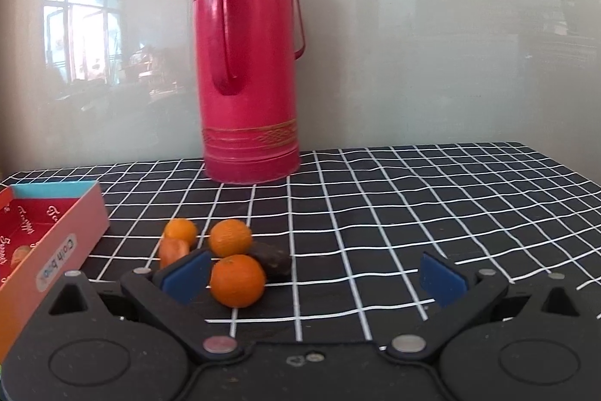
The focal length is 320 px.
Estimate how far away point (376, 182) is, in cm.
42.5
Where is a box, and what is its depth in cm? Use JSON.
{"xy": [62, 219], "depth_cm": 21.6}
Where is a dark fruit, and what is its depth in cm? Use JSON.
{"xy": [276, 262], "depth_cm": 23.7}
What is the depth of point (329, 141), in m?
0.57
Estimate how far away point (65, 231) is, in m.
0.22
